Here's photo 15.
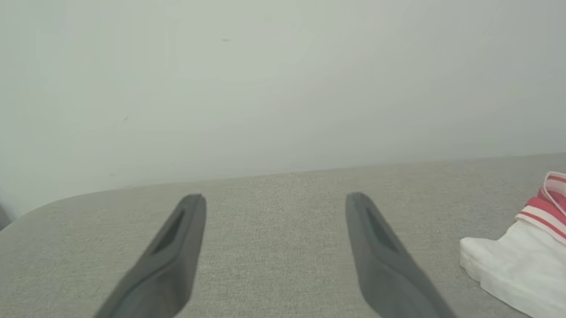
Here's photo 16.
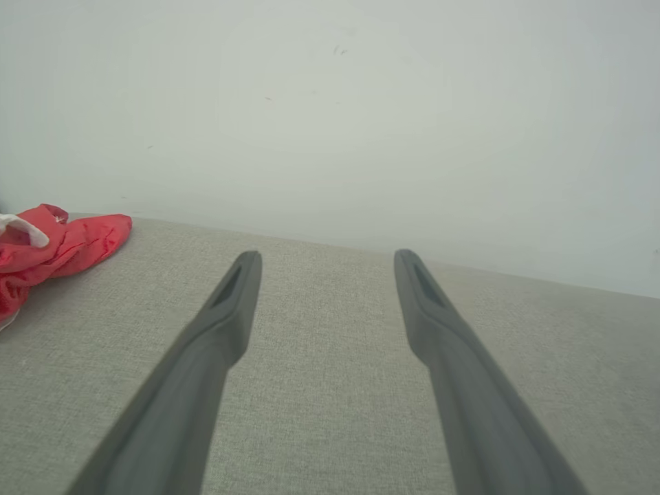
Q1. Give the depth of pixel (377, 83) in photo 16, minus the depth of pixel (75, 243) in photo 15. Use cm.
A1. 17.0 cm.

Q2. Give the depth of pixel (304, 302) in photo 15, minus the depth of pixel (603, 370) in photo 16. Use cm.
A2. -6.9 cm.

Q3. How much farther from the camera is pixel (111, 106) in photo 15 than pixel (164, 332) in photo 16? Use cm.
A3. 36.8 cm.

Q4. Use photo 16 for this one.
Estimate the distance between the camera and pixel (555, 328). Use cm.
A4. 37.8 cm.

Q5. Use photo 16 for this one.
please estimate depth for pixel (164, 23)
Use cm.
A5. 51.5 cm.

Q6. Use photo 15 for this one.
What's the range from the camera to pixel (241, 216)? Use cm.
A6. 37.9 cm.

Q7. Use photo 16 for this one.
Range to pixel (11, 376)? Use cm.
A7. 23.4 cm.

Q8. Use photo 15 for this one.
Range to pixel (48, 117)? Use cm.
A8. 66.9 cm.

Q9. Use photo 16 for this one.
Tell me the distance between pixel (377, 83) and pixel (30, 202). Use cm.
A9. 73.0 cm.

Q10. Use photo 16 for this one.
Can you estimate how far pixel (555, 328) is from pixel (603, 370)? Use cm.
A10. 6.2 cm.

